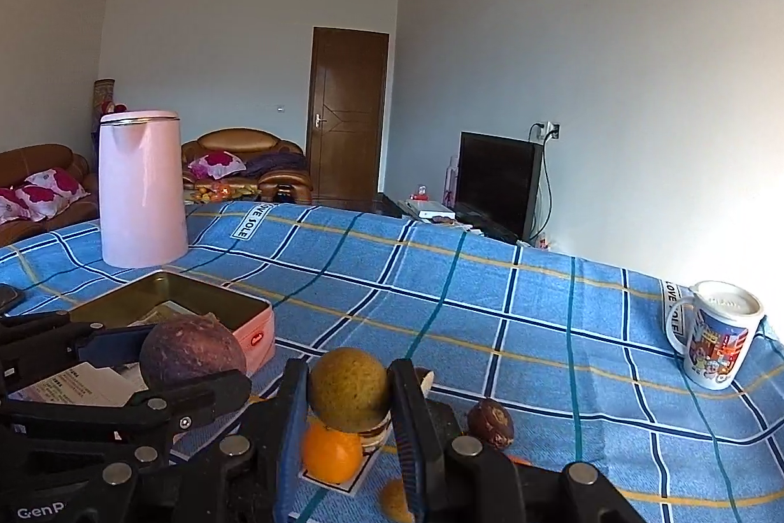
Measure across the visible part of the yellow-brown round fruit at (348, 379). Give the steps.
Physical size ≈ 2.5 cm
Edge pixels: (348, 347), (348, 432)
Apparent size = 432 − 347 = 85 px
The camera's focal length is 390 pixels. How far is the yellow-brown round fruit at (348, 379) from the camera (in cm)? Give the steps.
Depth = focal length × physical size ÷ apparent size = 390 × 2.5 ÷ 85 = 11.5 cm
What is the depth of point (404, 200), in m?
3.916
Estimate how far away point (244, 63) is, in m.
3.821
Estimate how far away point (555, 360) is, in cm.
33.7
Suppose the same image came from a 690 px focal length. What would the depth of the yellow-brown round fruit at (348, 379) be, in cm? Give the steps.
Depth = focal length × physical size ÷ apparent size = 690 × 2.5 ÷ 85 = 20.3 cm
